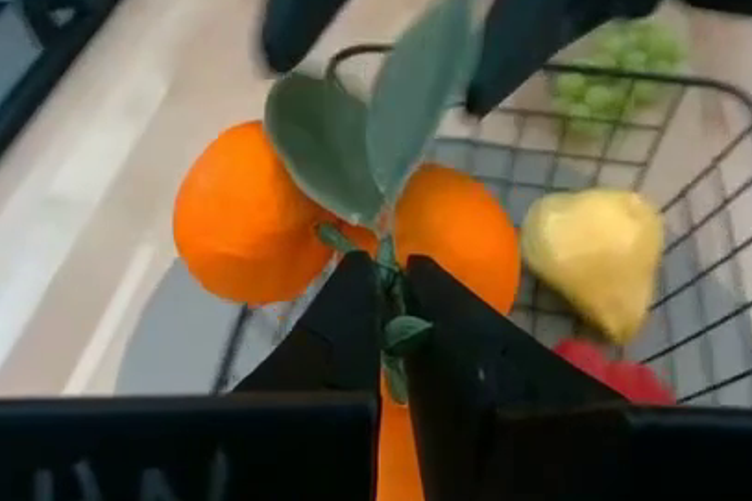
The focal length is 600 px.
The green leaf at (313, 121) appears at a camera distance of 15.2 cm.
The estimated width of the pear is 7.9 cm.
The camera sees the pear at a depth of 33.6 cm.
